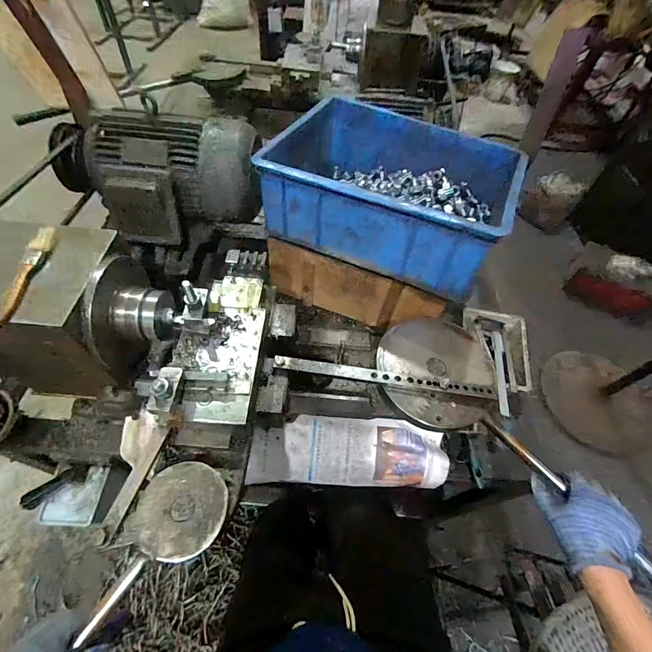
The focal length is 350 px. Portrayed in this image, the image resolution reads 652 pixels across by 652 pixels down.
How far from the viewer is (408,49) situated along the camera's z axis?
1.05 meters

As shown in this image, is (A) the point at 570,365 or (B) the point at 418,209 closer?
(B) the point at 418,209

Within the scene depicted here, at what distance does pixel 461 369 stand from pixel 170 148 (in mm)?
625

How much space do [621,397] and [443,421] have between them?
141.3 centimetres

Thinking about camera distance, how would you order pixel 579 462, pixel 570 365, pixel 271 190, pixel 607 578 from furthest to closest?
1. pixel 570 365
2. pixel 579 462
3. pixel 271 190
4. pixel 607 578

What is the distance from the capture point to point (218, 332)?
49.9cm

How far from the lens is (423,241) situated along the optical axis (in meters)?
0.54

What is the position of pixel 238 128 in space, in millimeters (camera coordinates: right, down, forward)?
(-162, -367, 657)

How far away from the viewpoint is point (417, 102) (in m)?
0.87

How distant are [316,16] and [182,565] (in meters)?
2.94

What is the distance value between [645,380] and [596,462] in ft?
1.28

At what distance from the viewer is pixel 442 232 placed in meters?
0.51

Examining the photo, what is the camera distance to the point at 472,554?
1148 mm

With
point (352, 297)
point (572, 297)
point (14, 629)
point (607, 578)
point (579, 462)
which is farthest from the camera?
point (572, 297)

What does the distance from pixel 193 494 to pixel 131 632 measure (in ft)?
3.00

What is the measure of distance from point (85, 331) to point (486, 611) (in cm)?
128.2

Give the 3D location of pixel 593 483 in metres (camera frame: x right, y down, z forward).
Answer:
(0.361, 0.213, 0.476)

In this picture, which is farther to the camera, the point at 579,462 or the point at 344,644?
the point at 579,462

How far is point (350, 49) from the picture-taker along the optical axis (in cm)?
109.0

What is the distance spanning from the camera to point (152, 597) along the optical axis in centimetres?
99.0

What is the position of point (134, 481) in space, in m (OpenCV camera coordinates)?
(-0.224, 0.182, 0.412)

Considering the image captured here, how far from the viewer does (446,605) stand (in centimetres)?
107.8
